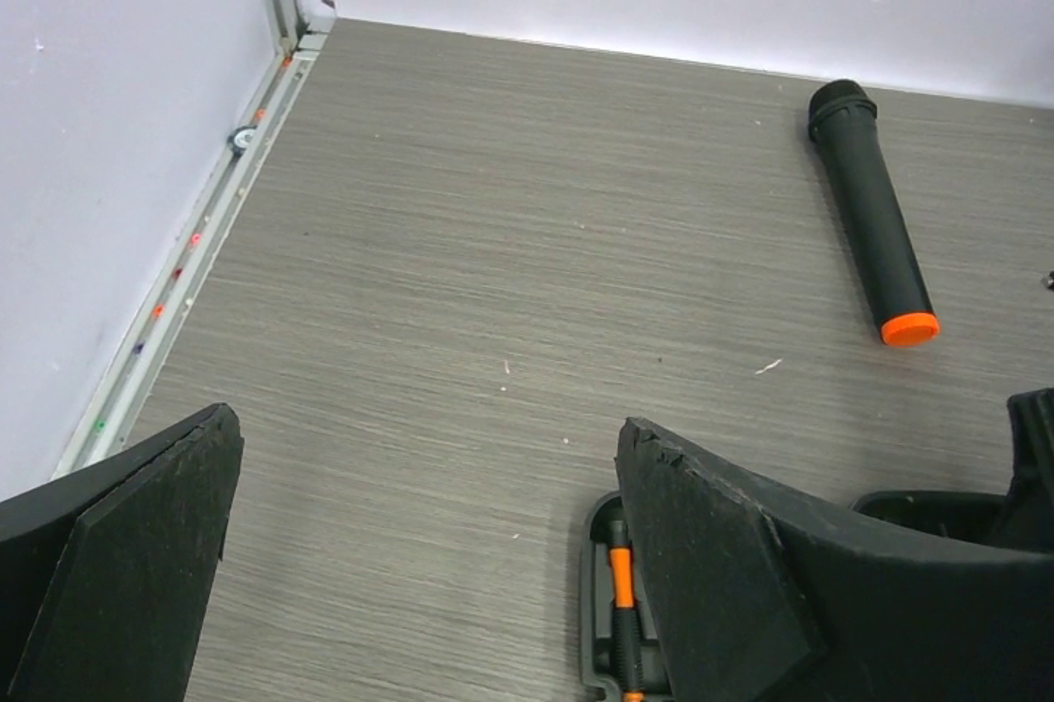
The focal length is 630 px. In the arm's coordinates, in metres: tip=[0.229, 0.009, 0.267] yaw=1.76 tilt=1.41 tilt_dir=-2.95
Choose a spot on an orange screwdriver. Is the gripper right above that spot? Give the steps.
Orange screwdriver: pixel (628, 658)
Spot straight below the gripper: (440, 607)
Offset right in the image: about 0.100 m
Offset up in the image: about -0.030 m
Image right, in the arm's axes = (cos(yaw), sin(yaw)) = (cos(1.76), sin(1.76)) = (-0.188, 0.982)
Image up, in the arm's axes = (-sin(yaw), cos(yaw)) = (-0.982, -0.188)
Move = offset right * image right + offset up * image up = 0.100 * (-0.188, 0.982) + (-0.030) * (-0.982, -0.188) = (0.011, 0.104) m
Target = tip + move = (0.229, 0.009) + (0.011, 0.104) = (0.240, 0.113) m
Distance to move = sqrt(0.011^2 + 0.104^2) = 0.105 m
Lined up (within 0.02 m)? 0.105 >= 0.02, so no
